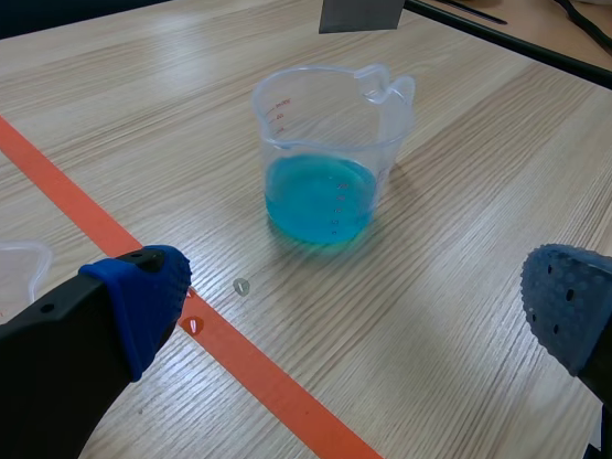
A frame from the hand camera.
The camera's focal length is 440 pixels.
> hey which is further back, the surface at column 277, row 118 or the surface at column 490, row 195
The surface at column 490, row 195
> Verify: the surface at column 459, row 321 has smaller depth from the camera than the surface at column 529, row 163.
Yes
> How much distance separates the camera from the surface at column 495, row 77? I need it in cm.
Around 49.4cm
